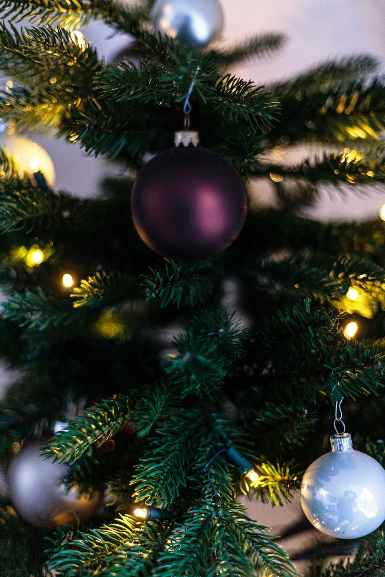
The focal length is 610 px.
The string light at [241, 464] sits 331 millimetres from the camera.
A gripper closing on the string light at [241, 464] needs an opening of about 7 millimetres.
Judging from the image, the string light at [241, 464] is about 28 millimetres long.
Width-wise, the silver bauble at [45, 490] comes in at 55 millimetres.
